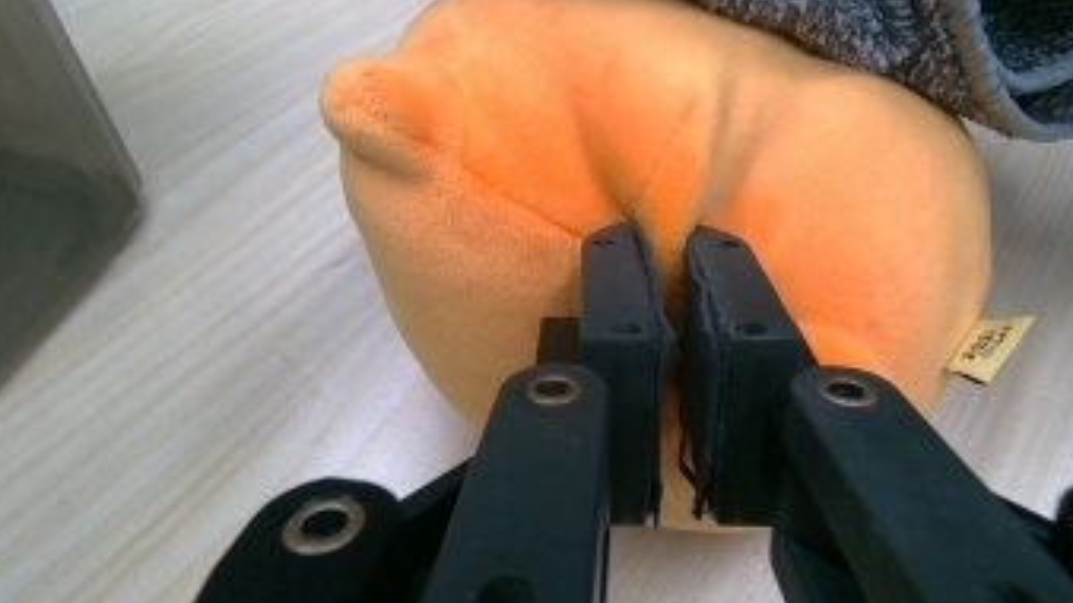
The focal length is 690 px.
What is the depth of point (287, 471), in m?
0.161
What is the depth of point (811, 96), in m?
0.122
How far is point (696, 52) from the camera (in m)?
0.114
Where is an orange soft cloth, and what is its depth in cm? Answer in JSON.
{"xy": [573, 106], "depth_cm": 12.5}
